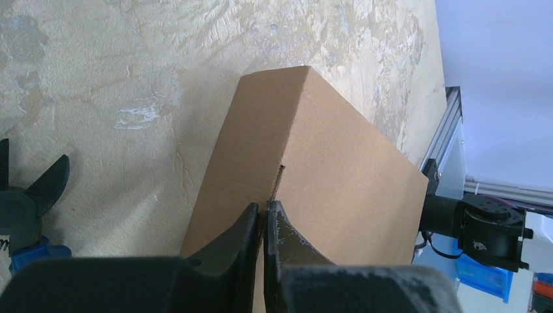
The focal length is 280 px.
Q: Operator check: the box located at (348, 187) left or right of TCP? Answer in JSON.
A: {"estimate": "right"}
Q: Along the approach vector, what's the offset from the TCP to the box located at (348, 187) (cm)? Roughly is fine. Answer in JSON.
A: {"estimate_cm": 4}
